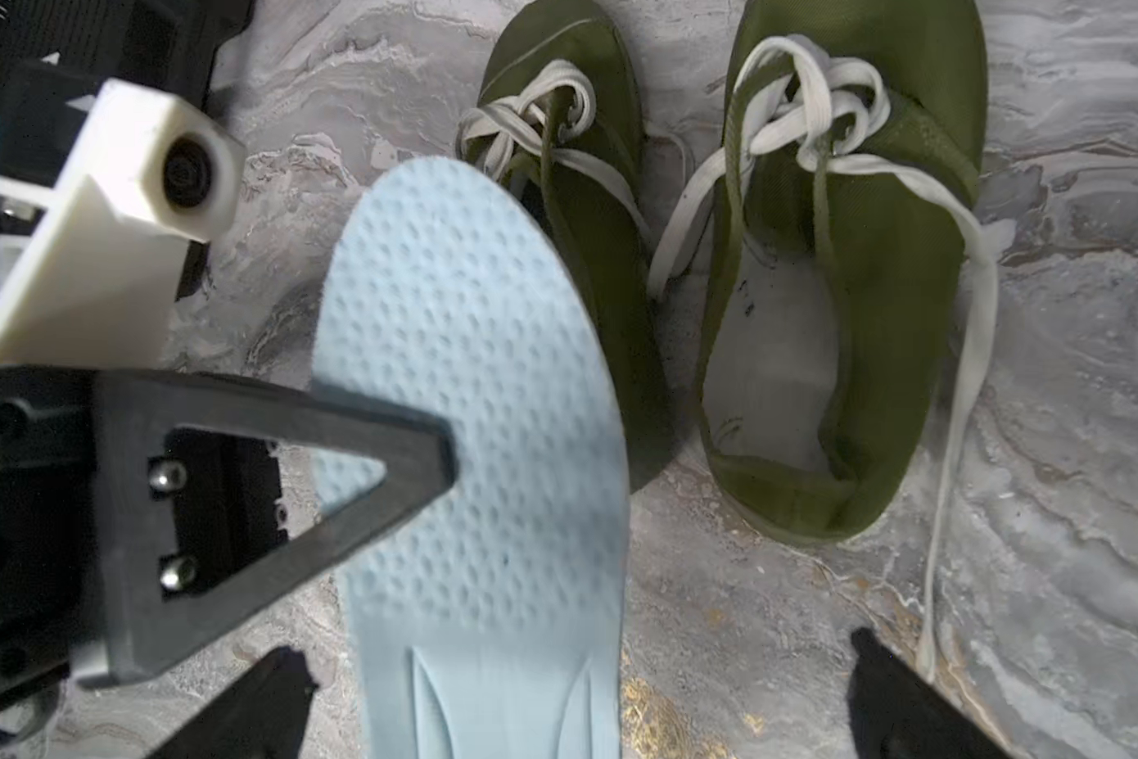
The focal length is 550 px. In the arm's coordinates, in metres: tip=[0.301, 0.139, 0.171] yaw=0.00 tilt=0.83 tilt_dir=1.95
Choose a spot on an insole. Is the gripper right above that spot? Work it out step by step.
Insole: pixel (474, 396)
Going straight down, the gripper lands at: (725, 599)
Gap right in the image ~ -0.035 m
Gap up in the image ~ 0.053 m
Image right, in the arm's axes = (cos(yaw), sin(yaw)) = (cos(0.00), sin(0.00)) = (1.000, 0.000)
Image up, in the arm's axes = (-sin(yaw), cos(yaw)) = (0.000, 1.000)
Move = gap right * image right + gap up * image up = -0.035 * (1.000, 0.000) + 0.053 * (0.000, 1.000) = (-0.035, 0.053) m
Target = tip + move = (0.301, 0.139) + (-0.035, 0.053) = (0.266, 0.192) m
Length of the move = sqrt((-0.035)**2 + 0.053**2) = 0.064 m
Lined up (within 0.02 m)? 0.064 >= 0.02, so no
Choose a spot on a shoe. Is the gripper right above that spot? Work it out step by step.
Shoe: pixel (842, 294)
Going straight down, the gripper lands at: (725, 599)
Gap right in the image ~ 0.057 m
Gap up in the image ~ 0.105 m
Image right, in the arm's axes = (cos(yaw), sin(yaw)) = (cos(0.00), sin(0.00)) = (1.000, 0.000)
Image up, in the arm's axes = (-sin(yaw), cos(yaw)) = (0.000, 1.000)
Move = gap right * image right + gap up * image up = 0.057 * (1.000, 0.000) + 0.105 * (0.000, 1.000) = (0.057, 0.105) m
Target = tip + move = (0.301, 0.139) + (0.057, 0.105) = (0.358, 0.244) m
Length of the move = sqrt(0.057**2 + 0.105**2) = 0.119 m
Lined up (within 0.02 m)? 0.119 >= 0.02, so no
